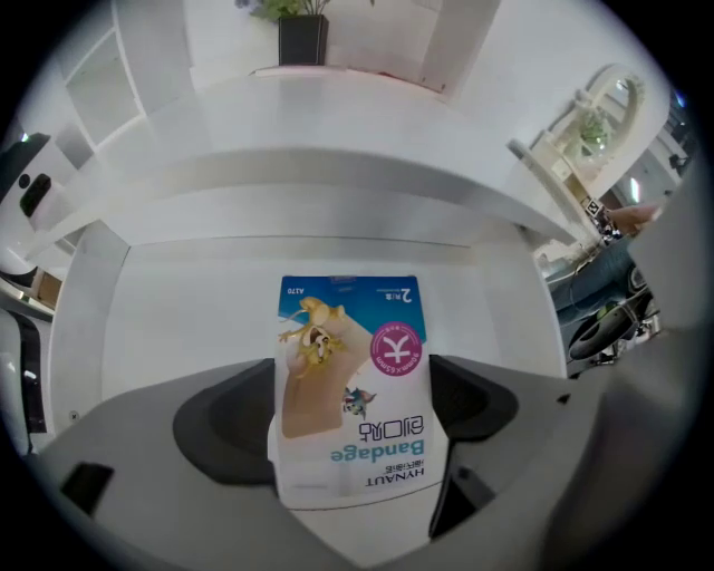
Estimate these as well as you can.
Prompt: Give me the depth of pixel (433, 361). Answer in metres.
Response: About 0.084 m.

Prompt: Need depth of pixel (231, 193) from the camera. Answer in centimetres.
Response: It's 11.0 cm away.

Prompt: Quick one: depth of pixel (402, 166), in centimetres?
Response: 7.3 cm from the camera.

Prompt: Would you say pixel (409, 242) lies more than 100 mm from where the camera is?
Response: Yes

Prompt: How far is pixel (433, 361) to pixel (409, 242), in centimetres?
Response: About 14.6 cm apart.

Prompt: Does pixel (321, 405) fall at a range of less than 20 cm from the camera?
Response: Yes

